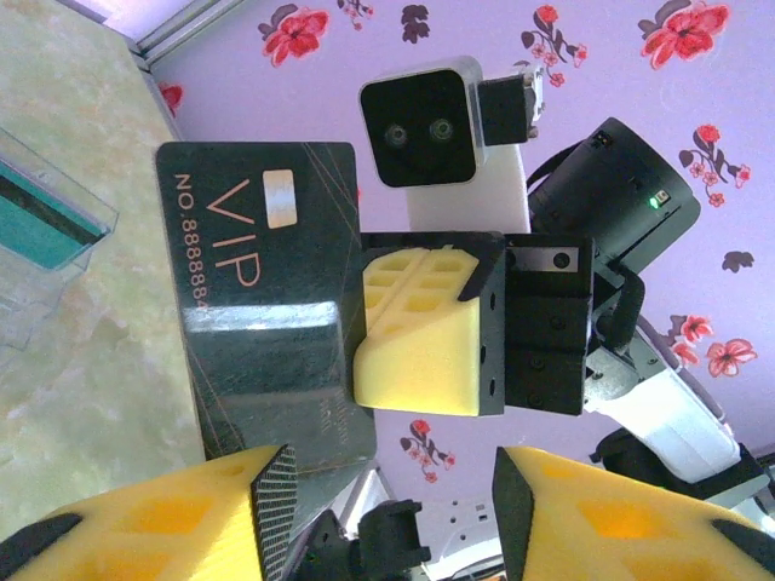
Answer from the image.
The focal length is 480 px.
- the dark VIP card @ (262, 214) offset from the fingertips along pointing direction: 0.02 m
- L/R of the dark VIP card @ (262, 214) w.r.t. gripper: Left
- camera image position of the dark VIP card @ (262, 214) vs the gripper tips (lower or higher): Higher
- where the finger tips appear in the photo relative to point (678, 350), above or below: Below
